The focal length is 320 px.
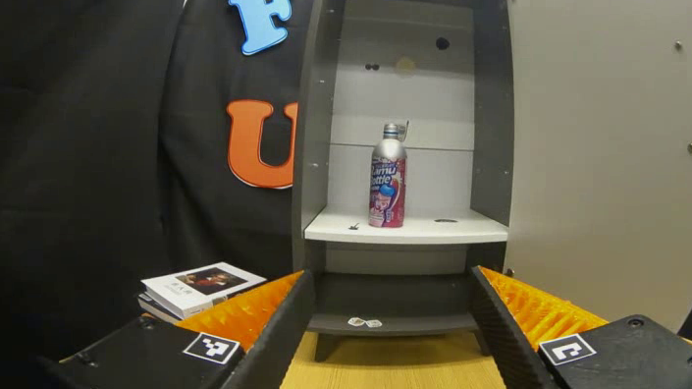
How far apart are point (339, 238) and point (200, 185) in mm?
627

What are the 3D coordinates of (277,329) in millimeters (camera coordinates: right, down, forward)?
(-28, 60, 110)

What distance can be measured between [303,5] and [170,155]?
71.8 cm

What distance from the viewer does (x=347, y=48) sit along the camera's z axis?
67.0 cm

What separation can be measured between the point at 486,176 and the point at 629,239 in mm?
406

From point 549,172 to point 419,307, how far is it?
36.9 centimetres

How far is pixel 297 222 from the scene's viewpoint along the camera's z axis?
0.452 m

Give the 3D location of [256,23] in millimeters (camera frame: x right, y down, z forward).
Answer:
(-331, -625, 882)

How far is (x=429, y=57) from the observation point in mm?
661

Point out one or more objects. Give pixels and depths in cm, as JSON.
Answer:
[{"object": "bottle", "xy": [387, 177], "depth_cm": 50.5}, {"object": "cabinet door", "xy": [610, 102], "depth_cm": 21.5}, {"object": "shelf", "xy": [453, 229], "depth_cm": 48.8}, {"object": "single grey cabinet", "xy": [404, 102], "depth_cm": 67.4}]

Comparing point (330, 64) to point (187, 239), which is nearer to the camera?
point (330, 64)

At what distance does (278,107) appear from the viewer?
87.1cm

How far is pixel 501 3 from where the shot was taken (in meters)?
0.437

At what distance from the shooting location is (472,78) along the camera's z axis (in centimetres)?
65.7

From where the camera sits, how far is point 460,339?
599 mm

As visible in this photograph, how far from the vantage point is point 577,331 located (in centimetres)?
7.9

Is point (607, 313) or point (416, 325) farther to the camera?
point (416, 325)

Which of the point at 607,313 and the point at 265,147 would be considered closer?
the point at 607,313
